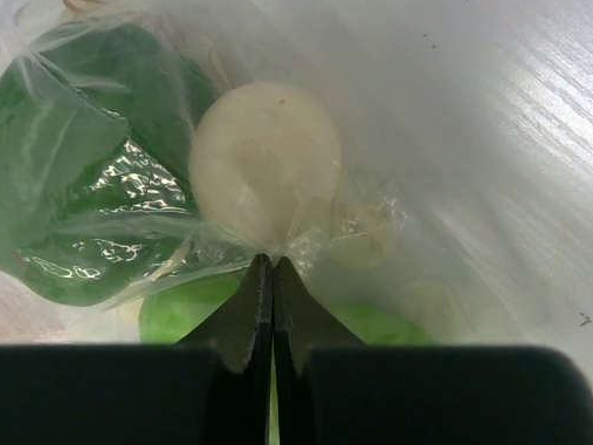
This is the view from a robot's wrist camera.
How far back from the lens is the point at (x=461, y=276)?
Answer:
164 millimetres
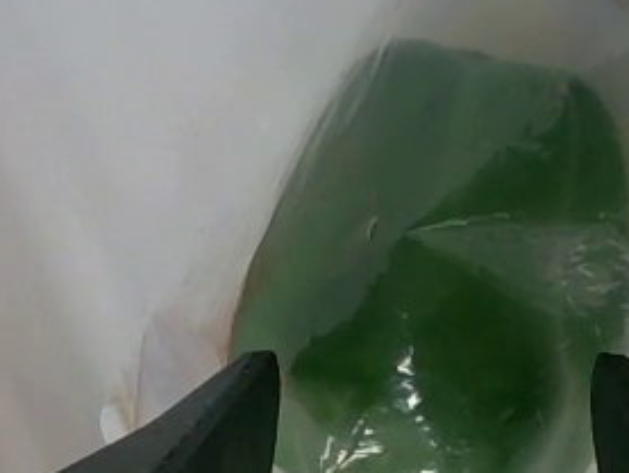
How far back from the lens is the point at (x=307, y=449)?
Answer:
158 millimetres
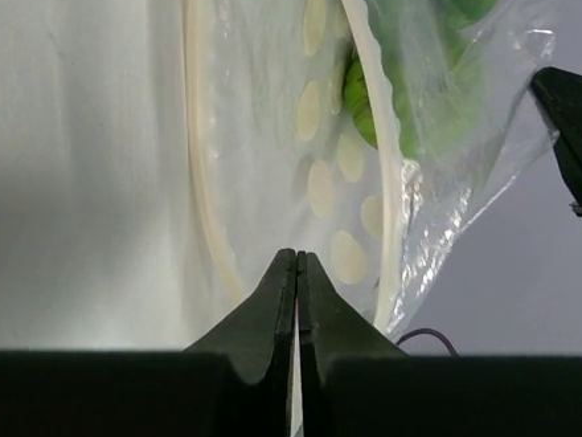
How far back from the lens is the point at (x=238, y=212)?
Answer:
203 millimetres
